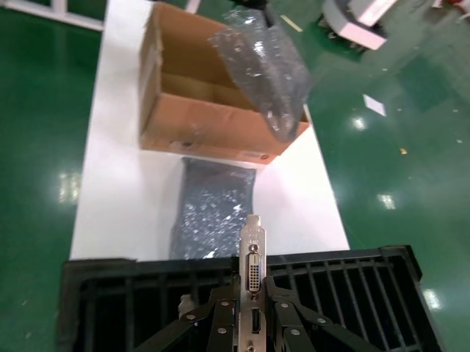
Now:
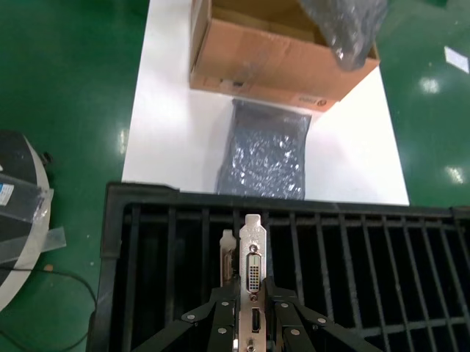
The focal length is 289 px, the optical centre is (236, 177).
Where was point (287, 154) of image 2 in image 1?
[236, 207]
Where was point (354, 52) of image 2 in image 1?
[286, 129]
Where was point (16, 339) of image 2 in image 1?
out of view
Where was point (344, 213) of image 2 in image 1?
[291, 263]
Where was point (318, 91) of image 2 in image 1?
[260, 147]
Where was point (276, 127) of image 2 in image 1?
[225, 182]
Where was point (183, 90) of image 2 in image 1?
[134, 151]
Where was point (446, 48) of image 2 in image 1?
[364, 95]
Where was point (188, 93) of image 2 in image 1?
[139, 154]
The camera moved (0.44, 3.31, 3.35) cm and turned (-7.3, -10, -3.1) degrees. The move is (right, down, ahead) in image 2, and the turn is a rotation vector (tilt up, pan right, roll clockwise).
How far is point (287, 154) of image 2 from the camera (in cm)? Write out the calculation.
Same point in image 1: (236, 207)
Lens distortion: small
Corrected for the turn = (236, 207) rotated by (7.3, 10, 3.1) degrees = (286, 172)
Parallax in y = 172 − 154 = 18 px
Pixels from centre = 172 − 177 = -5 px
Depth = (focal length × move down − pixels from centre × move ahead) ÷ parallax = (289 × 3.31 − (-5) × 3.35) ÷ 18 = (956.59 − (-16.75)) ÷ 18 = 973.34 ÷ 18 = 54.1 cm
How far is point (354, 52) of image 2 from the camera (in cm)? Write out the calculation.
Same point in image 1: (286, 129)
Lens distortion: small
Corrected for the turn = (286, 129) rotated by (7.3, 10, 3.1) degrees = (346, 91)
Parallax in y = 91 − 52 = 39 px
Pixels from centre = 91 − 177 = -86 px
Depth = (focal length × move down − pixels from centre × move ahead) ÷ parallax = (289 × 3.31 − (-86) × 3.35) ÷ 39 = (956.59 − (-288.1)) ÷ 39 = 1244.69 ÷ 39 = 31.9 cm
